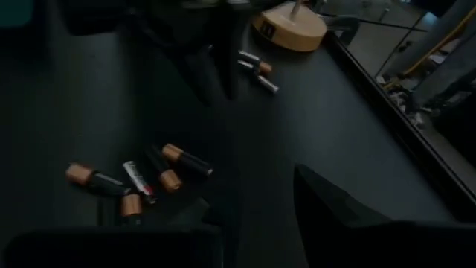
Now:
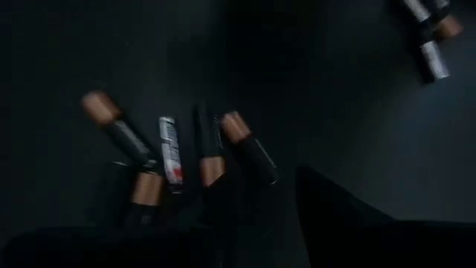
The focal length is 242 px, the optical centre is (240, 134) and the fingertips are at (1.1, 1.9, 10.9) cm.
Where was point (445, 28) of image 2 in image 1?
[263, 68]
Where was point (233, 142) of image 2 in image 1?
[175, 161]
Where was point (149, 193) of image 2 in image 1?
[133, 205]
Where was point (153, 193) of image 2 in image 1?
[136, 206]
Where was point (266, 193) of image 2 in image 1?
[210, 182]
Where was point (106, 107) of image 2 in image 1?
[85, 169]
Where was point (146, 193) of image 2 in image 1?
[132, 205]
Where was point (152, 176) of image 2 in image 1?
[131, 196]
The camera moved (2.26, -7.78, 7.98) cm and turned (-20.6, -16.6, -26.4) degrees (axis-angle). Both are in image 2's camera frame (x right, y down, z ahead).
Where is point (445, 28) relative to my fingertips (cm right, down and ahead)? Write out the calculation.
Same point in image 1: (263, 68)
Lens distortion: small
Corrected for the turn = (263, 68) rotated by (20.6, 16.6, 26.4) degrees = (408, -8)
Shift in x = 408 - 445 = -37 px
Pixels from centre = 408 - 240 = 168 px
Depth = (focal length * move right - pixels from centre * move ahead) / shift = (242 * 2.26 - 168 * 7.98) / (-37) = (546.92 - 1340.64) / (-37) = -793.72 / (-37) = 21.5 cm
Right of the camera ≈ 18.5 cm
Down from the camera ≈ -9.5 cm
From the fingertips = (right, down, depth) - fingertips = (18.5, -9.5, 21.5) - (1.1, 1.9, 10.9) = (17.4, -11.4, 10.6) cm
Would the fingertips close on that exact spot? no
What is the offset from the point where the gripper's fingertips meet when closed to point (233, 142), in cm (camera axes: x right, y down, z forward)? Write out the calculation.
Same point in image 1: (175, 161)
Lens distortion: small
Corrected for the turn = (175, 161) rotated by (20.6, 16.6, 26.4) degrees = (259, 59)
Shift in y = 59 - 142 = -83 px
Pixels from centre = 59 - 134 = -75 px
Depth = (focal length * move down - pixels from centre * move ahead) / shift = (242 * (-7.78) - (-75) * 7.98) / (-83) = (-1882.76 - (-598.5)) / (-83) = -1284.26 / (-83) = 15.5 cm
Right of the camera = (x - centre x) * depth / focal length = (233 - 240) * 15.5 / 242 = -0.4 cm
Down from the camera = (y - centre y) * depth / focal length = (142 - 134) * 15.5 / 242 = 0.5 cm
From the fingertips = (right, down, depth) - fingertips = (-0.4, 0.5, 15.5) - (1.1, 1.9, 10.9) = (-1.5, -1.4, 4.6) cm
Would the fingertips close on that exact spot? no
